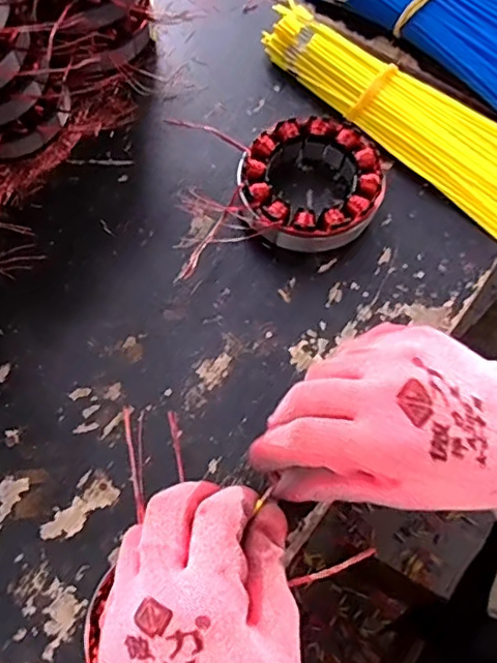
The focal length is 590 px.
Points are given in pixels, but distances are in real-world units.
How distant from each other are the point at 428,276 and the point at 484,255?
3.9 centimetres

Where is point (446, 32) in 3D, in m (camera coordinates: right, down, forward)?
(0.132, -0.207, 0.432)

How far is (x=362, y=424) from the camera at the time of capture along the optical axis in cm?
25.2

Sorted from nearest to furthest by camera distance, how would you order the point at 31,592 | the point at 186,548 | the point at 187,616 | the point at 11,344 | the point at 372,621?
the point at 187,616 < the point at 186,548 < the point at 31,592 < the point at 11,344 < the point at 372,621

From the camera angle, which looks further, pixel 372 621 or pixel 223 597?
pixel 372 621

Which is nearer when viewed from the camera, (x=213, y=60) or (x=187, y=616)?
(x=187, y=616)

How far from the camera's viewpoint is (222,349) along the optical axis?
35.7 cm

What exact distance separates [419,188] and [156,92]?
0.645 ft

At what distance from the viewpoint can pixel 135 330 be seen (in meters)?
0.358

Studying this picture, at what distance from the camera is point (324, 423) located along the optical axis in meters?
0.258

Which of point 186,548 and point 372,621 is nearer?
point 186,548

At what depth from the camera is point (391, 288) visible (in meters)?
0.382

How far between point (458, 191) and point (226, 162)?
0.150 m

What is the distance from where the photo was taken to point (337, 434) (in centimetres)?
25.4

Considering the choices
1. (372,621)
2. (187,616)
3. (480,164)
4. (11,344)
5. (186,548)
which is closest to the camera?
(187,616)

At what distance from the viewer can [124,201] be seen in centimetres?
39.3

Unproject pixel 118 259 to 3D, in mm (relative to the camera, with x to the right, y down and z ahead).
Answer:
(-87, -48, 377)

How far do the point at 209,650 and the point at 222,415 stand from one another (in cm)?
14.3

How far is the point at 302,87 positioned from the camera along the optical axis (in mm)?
434

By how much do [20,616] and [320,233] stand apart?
270 millimetres

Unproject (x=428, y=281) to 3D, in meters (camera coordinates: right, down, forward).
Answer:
(0.106, -0.031, 0.385)

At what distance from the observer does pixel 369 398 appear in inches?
10.03

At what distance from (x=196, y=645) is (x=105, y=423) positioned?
0.482ft
